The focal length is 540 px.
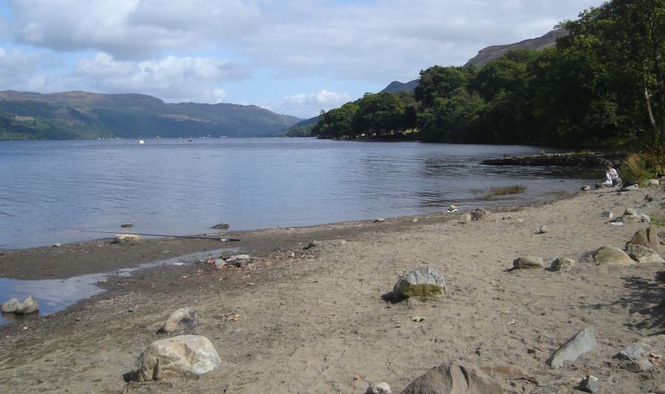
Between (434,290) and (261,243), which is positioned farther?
(261,243)

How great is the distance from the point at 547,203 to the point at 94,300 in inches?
727

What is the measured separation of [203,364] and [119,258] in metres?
8.82

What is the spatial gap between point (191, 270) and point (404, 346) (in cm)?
717

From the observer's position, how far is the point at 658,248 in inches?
381

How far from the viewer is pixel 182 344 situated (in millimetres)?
6430

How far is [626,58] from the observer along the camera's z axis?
1246 inches

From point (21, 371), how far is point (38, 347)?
1.01 meters

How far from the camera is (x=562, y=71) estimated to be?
69.2 metres

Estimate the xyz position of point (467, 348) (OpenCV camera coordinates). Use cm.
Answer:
(158, 178, 631)

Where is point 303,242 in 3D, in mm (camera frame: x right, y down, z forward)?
(-848, 1310, 15609)

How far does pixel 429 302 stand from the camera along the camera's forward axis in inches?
316

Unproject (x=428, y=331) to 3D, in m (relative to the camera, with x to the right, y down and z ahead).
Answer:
(1.24, 1.74, 6.97)

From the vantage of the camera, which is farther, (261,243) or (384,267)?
(261,243)

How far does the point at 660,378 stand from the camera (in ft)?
15.9

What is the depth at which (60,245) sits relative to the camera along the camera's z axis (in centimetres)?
1580

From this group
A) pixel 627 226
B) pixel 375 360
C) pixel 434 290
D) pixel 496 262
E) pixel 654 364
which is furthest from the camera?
pixel 627 226

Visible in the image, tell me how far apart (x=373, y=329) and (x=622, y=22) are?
30.2 m

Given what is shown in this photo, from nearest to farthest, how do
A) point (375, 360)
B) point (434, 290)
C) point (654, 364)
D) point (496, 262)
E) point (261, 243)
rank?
point (654, 364)
point (375, 360)
point (434, 290)
point (496, 262)
point (261, 243)

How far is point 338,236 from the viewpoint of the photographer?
16266mm

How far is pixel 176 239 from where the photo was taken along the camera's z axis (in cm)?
1666

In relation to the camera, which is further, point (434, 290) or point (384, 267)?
point (384, 267)

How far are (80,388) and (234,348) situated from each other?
1879 mm
